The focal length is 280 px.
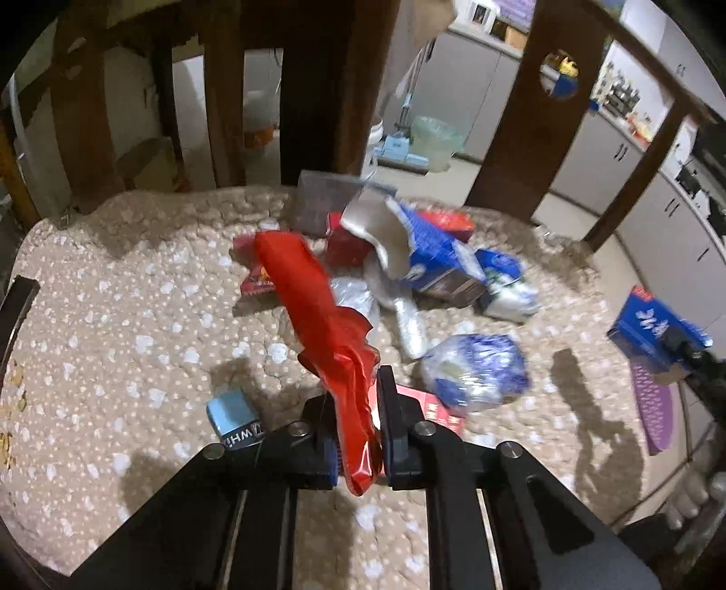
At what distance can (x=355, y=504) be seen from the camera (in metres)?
0.135

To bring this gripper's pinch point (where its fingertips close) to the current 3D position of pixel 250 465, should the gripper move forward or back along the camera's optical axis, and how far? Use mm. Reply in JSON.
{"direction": "back", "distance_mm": 66}

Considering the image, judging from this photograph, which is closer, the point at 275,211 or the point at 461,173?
the point at 275,211

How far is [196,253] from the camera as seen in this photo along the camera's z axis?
224mm

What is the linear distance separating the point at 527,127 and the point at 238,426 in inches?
13.26

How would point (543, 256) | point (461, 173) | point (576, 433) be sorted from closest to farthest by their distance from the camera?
point (576, 433), point (543, 256), point (461, 173)

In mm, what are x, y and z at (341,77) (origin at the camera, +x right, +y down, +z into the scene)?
(-16, -172, 163)

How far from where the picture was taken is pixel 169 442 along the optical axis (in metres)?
0.131

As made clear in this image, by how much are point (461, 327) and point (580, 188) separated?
205.7 cm

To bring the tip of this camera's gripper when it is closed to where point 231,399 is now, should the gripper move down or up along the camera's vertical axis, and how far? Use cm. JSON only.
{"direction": "down", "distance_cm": 2.3}

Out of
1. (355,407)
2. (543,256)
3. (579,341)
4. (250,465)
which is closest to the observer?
(250,465)

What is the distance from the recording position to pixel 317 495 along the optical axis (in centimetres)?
13.5

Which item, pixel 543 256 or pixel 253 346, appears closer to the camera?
pixel 253 346

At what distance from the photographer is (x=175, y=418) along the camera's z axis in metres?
0.141

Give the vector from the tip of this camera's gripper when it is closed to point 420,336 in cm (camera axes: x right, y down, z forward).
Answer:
(4.3, -1.0, 7.0)

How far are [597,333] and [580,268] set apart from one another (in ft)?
0.355

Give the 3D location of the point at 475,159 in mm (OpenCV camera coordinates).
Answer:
(663, -834, 1377)

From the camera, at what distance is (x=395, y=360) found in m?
0.195

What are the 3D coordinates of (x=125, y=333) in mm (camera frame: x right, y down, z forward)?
(-192, 26, 166)

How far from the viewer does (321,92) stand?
192 millimetres

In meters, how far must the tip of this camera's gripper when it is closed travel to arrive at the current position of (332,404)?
0.042

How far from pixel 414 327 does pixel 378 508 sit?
12.8cm

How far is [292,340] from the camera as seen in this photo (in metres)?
0.189

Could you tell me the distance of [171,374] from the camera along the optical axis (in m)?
0.157

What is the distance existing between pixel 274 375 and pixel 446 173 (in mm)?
1374

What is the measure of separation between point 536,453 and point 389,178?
1.151 m

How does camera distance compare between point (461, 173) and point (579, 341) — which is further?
point (461, 173)
